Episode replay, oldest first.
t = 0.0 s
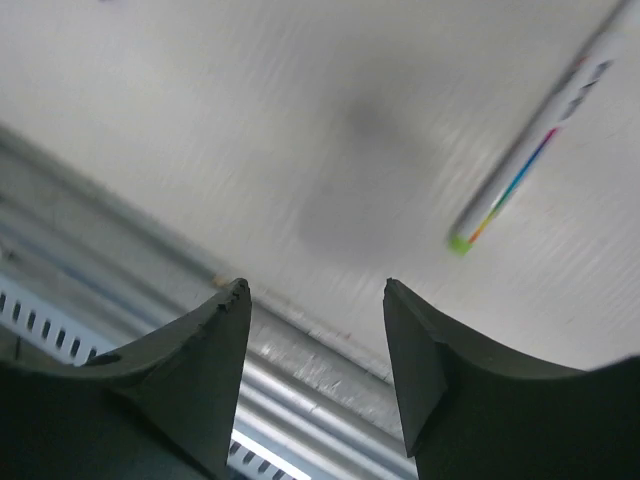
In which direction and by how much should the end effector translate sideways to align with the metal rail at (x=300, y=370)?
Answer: left: 11 millimeters
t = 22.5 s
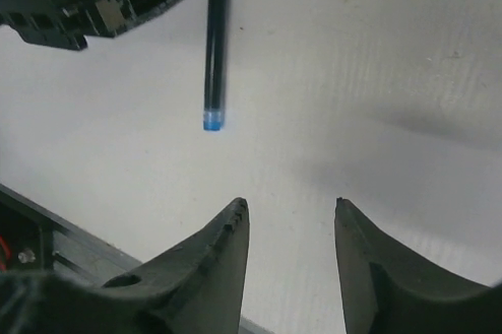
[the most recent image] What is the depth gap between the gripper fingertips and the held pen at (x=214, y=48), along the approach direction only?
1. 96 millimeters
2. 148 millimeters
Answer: 1. 96 millimeters
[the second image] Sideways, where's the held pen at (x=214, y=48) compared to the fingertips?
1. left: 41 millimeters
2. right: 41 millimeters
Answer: 1. left: 41 millimeters
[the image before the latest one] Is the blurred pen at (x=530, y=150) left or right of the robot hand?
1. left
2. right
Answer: 2. right
